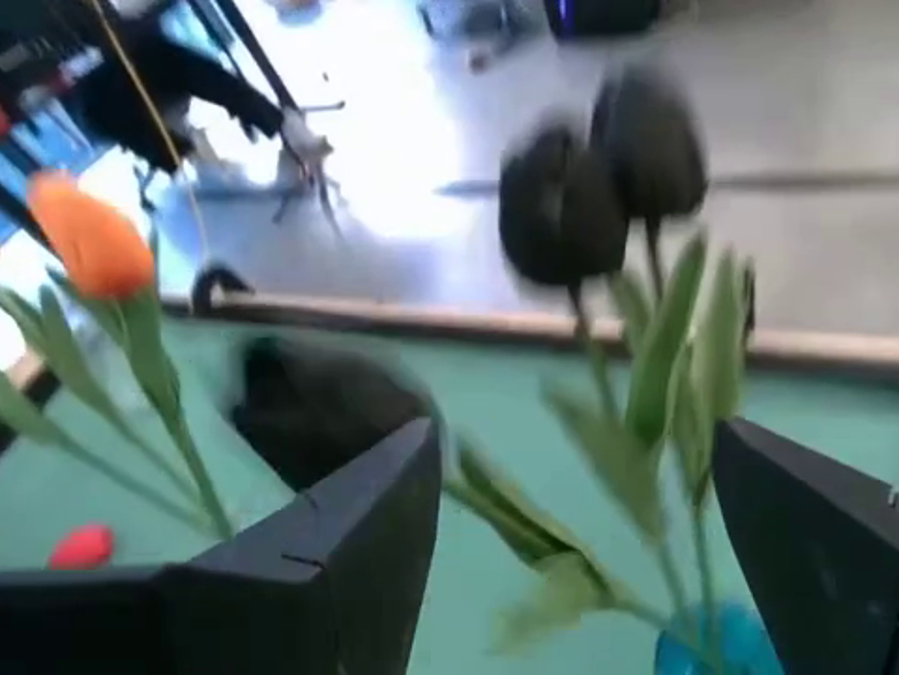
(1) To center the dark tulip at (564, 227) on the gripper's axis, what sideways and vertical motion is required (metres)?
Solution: Left by 0.002 metres; up by 0.026 metres.
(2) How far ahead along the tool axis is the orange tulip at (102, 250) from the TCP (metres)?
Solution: About 0.146 metres.
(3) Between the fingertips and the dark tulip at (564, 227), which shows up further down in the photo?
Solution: The fingertips.
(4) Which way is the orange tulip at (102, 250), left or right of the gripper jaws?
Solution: Left.
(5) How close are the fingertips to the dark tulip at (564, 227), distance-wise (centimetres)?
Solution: About 7.2 centimetres.
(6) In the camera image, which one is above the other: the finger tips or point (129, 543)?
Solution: The finger tips.
